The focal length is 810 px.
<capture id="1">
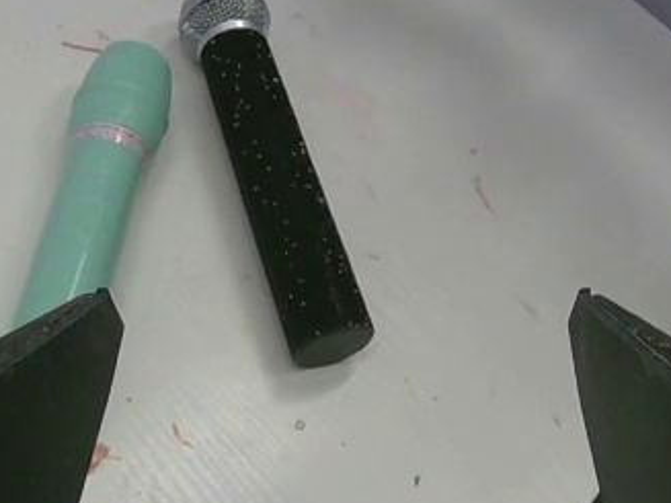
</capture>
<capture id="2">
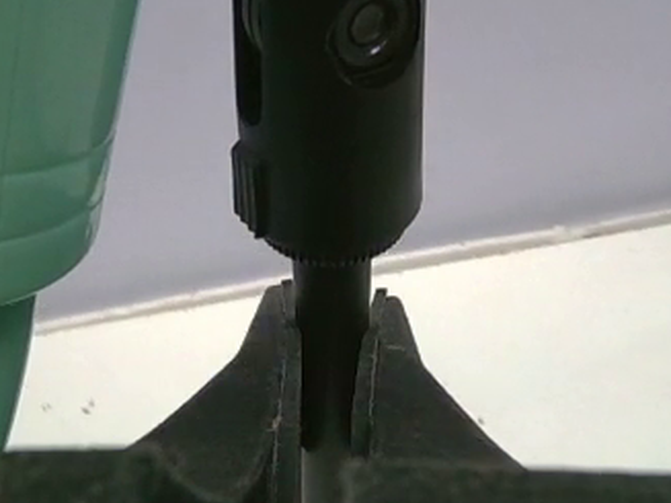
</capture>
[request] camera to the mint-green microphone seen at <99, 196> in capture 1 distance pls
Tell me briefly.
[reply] 13.7 in from the camera.
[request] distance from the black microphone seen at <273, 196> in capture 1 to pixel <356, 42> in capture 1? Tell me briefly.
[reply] Roughly 7.6 in in a straight line.
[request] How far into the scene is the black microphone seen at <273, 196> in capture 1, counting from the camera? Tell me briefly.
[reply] 15.1 in.
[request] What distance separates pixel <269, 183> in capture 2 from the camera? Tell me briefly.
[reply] Somewhere near 3.9 in.
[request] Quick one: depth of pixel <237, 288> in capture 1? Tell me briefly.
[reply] It's about 15.2 in away.
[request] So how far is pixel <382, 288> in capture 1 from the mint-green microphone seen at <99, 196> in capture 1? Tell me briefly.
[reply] Straight line: 5.9 in.
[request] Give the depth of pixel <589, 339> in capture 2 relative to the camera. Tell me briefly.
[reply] Depth: 20.0 in.
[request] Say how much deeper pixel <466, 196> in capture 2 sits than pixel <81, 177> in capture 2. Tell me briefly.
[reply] 18.5 in, approximately.
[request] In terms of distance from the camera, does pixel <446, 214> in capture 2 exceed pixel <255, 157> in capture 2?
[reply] yes
